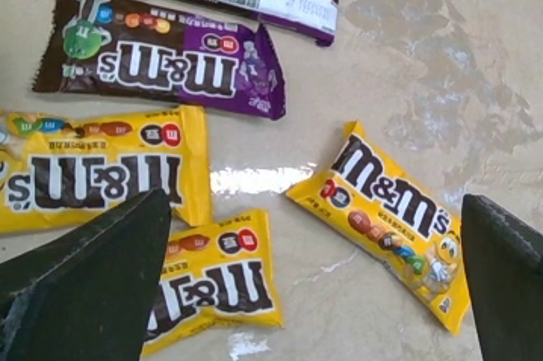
In image pixels, stepping by dx = x of the purple packet seen at (115, 46) minus x of the yellow packet seen at (5, 172) moves you which way, right or left?
(a) right
(b) left
(a)
If the purple packet seen at (115, 46)'s image x-coordinate (increasing rightward) were mistakenly reported using the yellow packet seen at (5, 172)'s, would the value be too large or too small?
(a) too large
(b) too small
(b)
